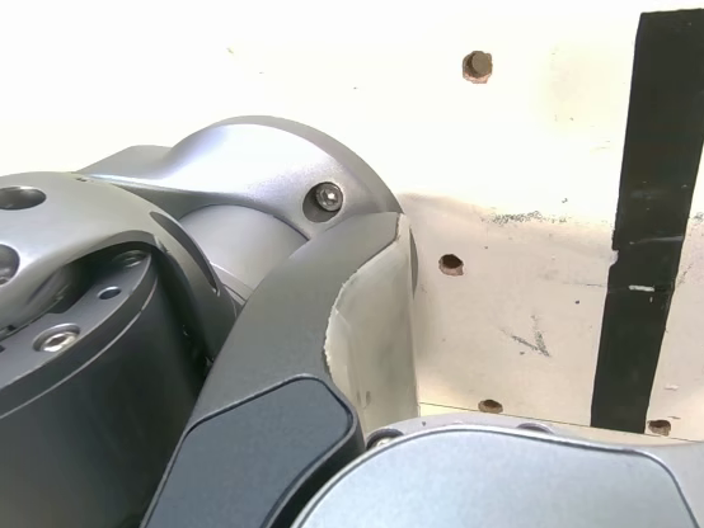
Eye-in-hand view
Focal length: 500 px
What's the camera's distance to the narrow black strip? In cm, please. Somewhere near 14.6 cm.
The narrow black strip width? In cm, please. That'd be about 2.0 cm.
